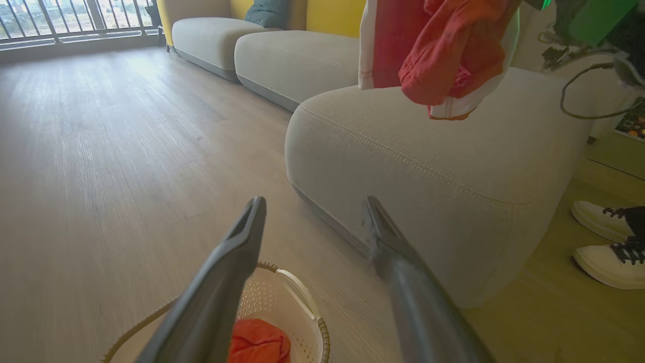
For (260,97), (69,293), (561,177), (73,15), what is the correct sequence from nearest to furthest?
1. (561,177)
2. (69,293)
3. (260,97)
4. (73,15)

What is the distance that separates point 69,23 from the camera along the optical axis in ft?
7.65

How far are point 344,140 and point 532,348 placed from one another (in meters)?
0.60

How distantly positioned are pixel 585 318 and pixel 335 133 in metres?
0.74

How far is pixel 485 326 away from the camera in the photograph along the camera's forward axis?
1.733ft

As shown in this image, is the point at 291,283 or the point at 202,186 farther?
the point at 202,186

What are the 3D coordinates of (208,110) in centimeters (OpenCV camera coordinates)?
(-61.1, -34.8, 134.8)

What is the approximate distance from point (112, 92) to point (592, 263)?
237.4cm

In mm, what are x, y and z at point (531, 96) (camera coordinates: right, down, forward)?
(568, -211, 644)

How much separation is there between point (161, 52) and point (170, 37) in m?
0.32

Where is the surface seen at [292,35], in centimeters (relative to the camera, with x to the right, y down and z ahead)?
(-16.0, -77.8, 137.2)

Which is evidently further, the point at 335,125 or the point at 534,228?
the point at 335,125

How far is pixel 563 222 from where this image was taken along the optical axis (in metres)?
0.81

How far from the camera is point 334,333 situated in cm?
50.3

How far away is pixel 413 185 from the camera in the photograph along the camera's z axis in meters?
0.42

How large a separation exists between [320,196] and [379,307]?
28.7 cm

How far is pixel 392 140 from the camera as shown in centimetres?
46.0

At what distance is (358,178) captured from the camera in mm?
506

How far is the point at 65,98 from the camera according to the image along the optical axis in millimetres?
1415

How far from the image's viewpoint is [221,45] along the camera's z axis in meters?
1.55

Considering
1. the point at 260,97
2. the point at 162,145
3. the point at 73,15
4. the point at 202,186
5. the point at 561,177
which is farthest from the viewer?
the point at 73,15

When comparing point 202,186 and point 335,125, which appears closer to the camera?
point 335,125

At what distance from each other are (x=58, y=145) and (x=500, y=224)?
1537 mm
